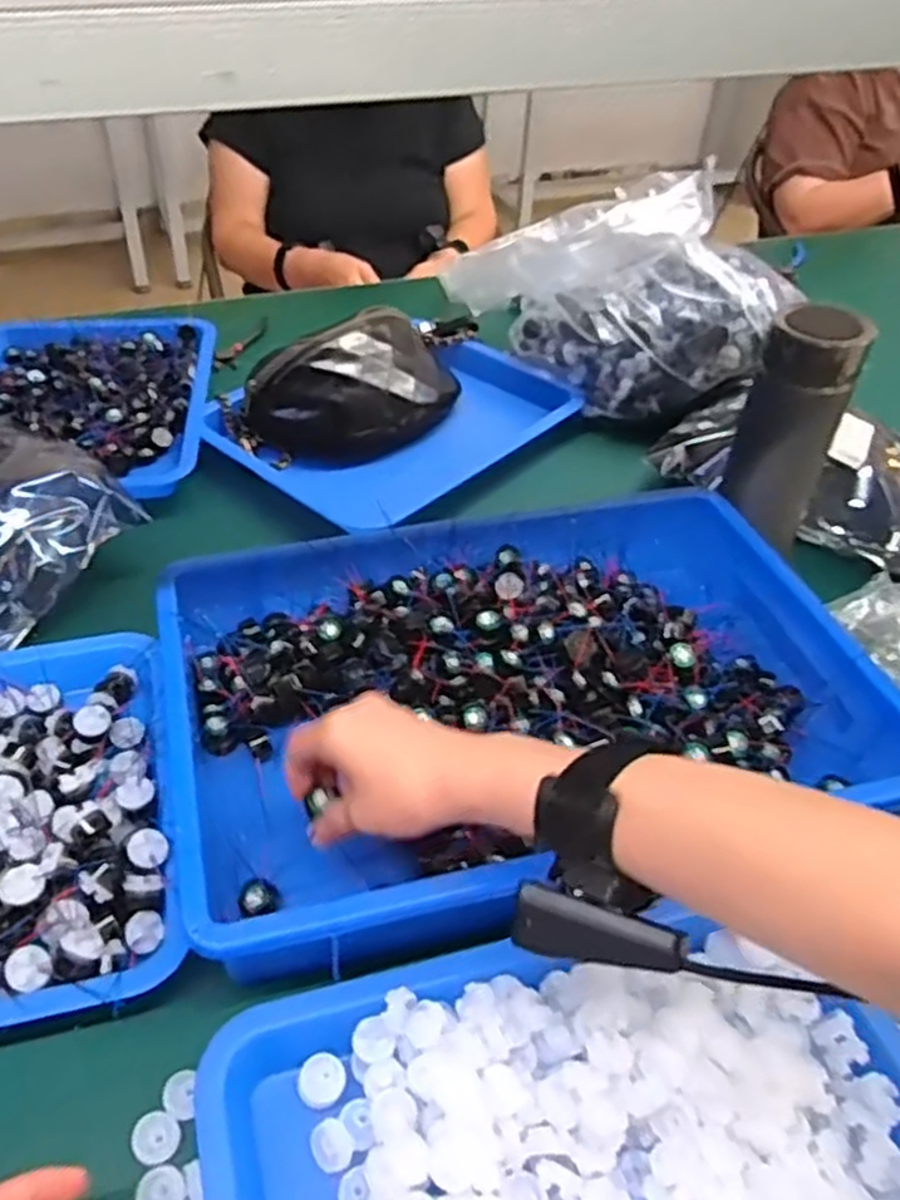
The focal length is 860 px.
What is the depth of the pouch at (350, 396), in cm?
82.1
